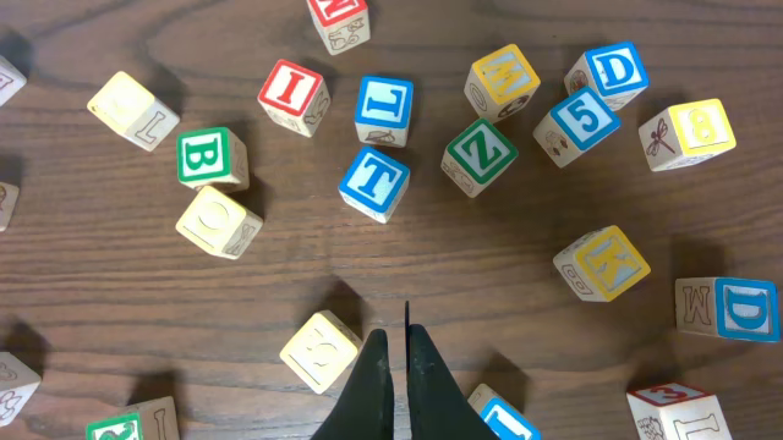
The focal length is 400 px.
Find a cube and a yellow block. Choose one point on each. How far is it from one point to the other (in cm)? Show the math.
Cube: at (502, 86), depth ≈ 22.7 cm
Yellow block: at (319, 352), depth ≈ 20.1 cm
Gap across the image ≈ 17.6 cm
Depth gap = 22.7 − 20.1 = 2.6 cm
Distance = √(gap across the image² + depth gap²) = √(17.6² + 2.6²) = 17.8 cm
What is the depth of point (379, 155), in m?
0.221
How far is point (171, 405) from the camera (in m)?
0.224
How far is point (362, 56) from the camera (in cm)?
26.6
